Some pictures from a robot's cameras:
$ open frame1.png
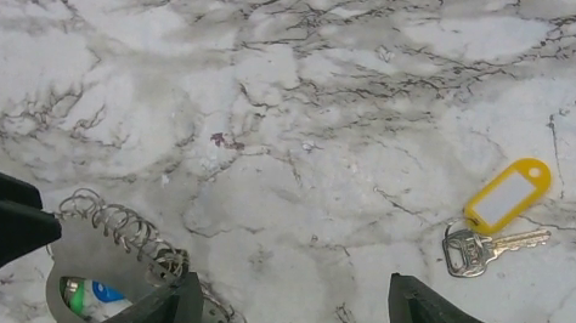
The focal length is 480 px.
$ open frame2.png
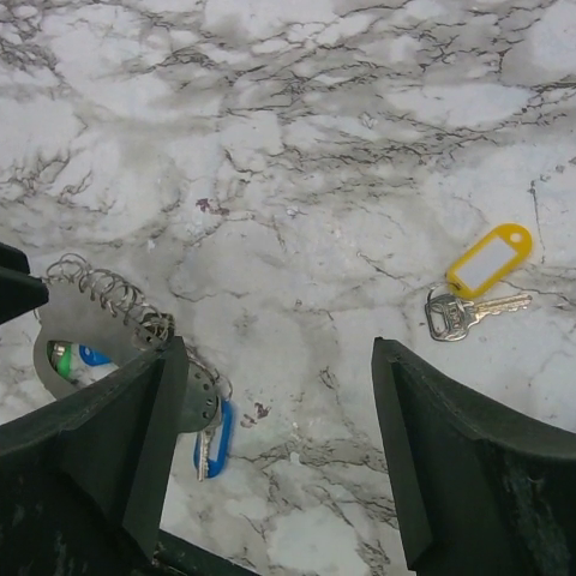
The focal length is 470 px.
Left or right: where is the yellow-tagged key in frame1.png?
right

